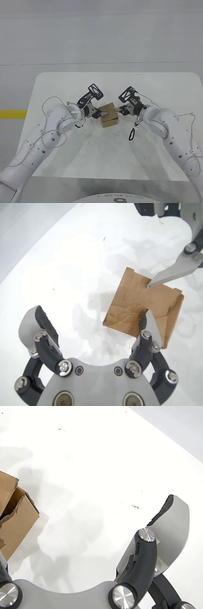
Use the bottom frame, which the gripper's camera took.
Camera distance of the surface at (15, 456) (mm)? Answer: 221 mm
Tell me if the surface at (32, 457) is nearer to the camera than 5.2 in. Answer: no
